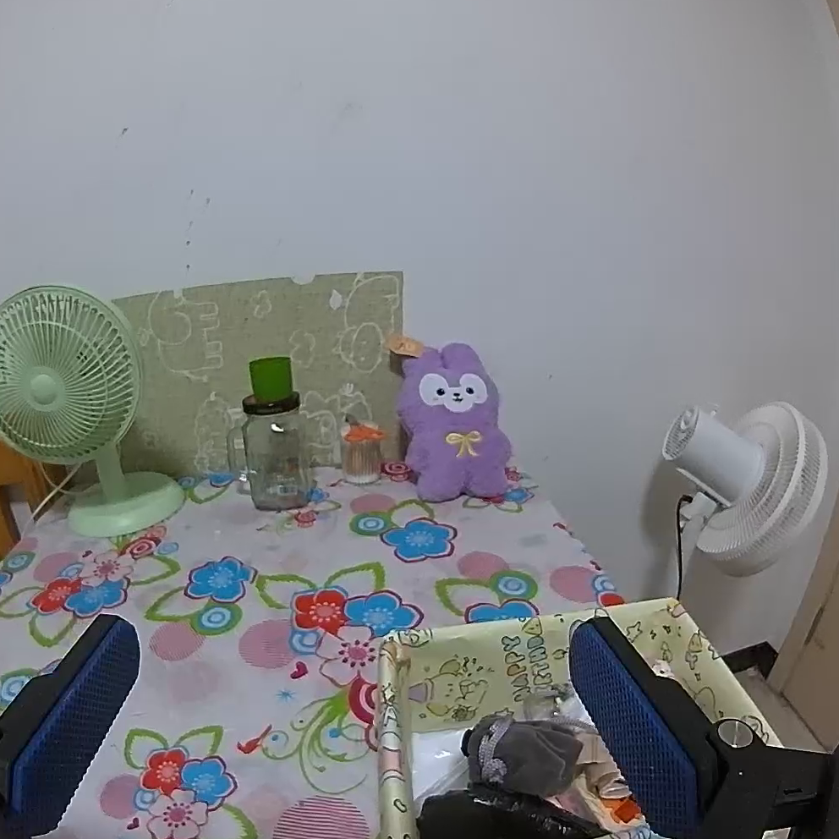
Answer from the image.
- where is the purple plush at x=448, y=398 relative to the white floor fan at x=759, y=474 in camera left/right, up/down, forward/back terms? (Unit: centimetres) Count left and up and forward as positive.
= (+48.1, +9.8, +5.3)
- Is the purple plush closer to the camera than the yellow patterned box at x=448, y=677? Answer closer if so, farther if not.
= farther
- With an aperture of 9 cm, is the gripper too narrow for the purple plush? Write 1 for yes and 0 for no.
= 1
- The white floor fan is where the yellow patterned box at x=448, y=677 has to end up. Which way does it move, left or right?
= right
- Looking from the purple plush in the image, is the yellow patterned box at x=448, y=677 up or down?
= down
